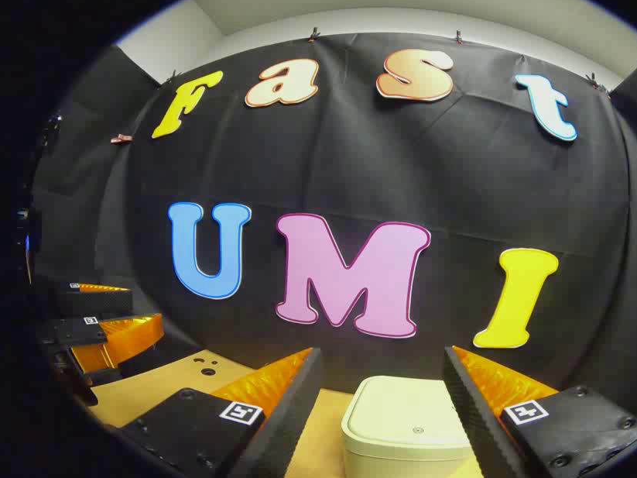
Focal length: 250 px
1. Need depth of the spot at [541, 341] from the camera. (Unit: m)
About 0.382m.
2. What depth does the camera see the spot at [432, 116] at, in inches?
It's 18.0in away.
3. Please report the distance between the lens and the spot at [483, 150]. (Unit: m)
Somewhere near 0.421m.
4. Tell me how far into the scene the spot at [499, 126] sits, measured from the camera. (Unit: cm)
It's 40.3cm away.
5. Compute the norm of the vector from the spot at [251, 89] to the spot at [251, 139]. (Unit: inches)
About 8.3in, straight-line.
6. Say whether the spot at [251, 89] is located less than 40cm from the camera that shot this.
no
